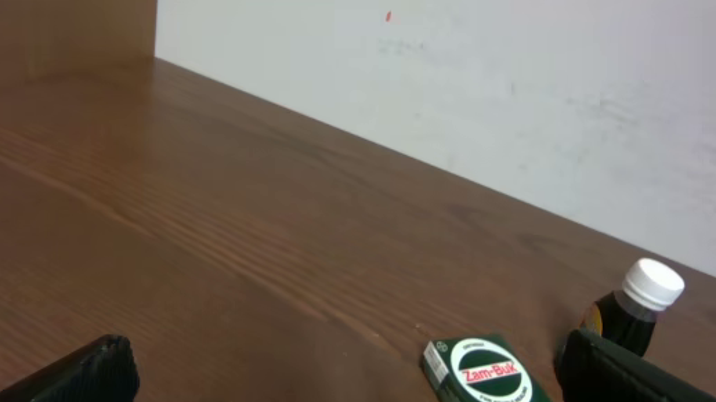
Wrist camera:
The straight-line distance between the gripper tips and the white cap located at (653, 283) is 274 millimetres.
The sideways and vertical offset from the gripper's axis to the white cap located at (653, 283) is 200 millimetres to the right and 101 millimetres down.
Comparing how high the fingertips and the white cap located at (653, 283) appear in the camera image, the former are lower.
